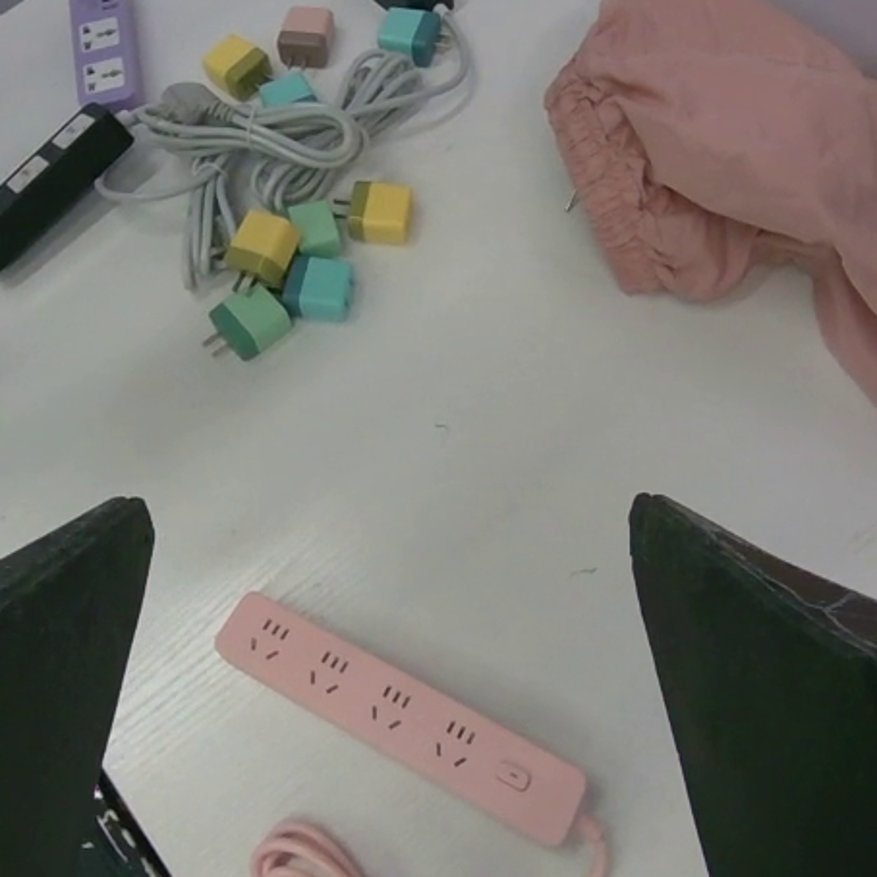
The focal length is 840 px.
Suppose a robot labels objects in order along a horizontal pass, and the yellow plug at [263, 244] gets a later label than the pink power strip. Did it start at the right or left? right
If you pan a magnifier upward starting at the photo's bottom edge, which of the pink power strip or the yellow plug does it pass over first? the pink power strip
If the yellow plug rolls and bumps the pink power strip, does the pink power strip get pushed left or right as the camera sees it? right
